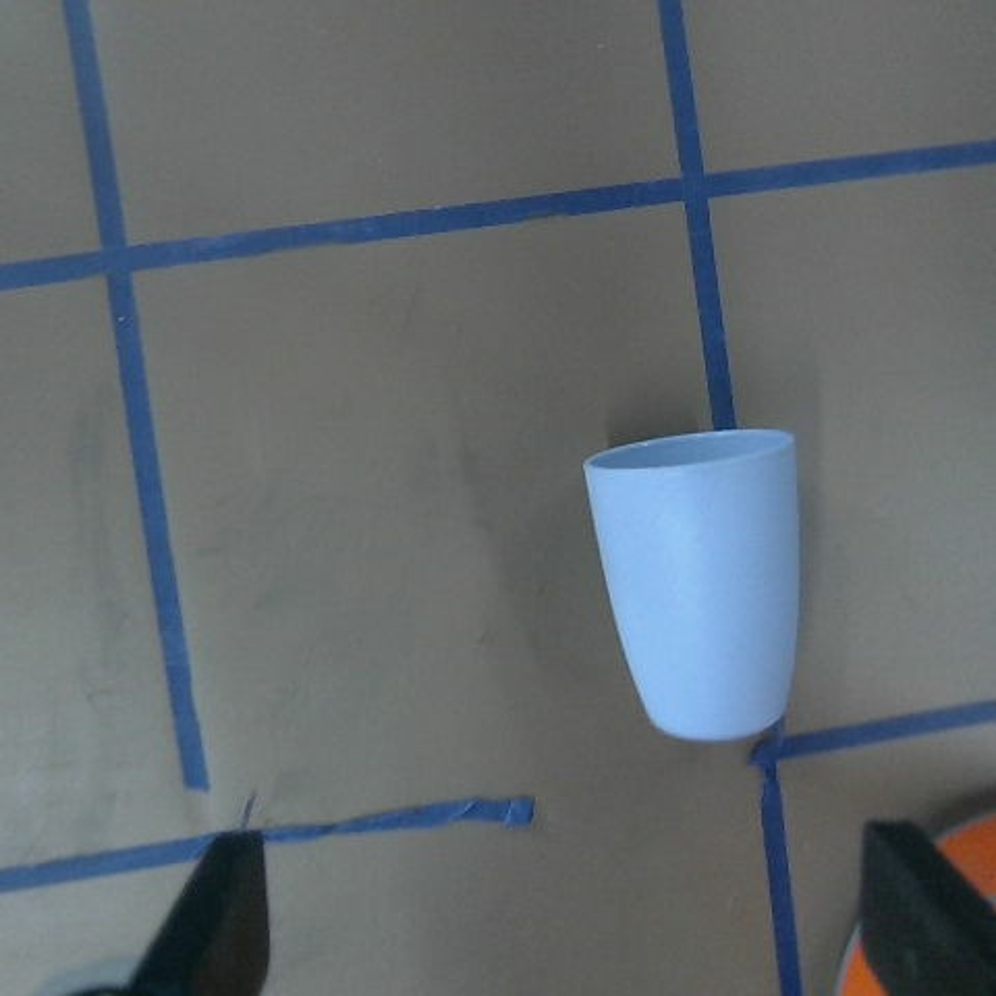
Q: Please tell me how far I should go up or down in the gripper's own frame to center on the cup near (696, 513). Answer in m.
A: 0.036 up
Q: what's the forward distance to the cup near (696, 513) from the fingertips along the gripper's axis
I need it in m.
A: 0.172
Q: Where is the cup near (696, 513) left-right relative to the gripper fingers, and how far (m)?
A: 0.058 right
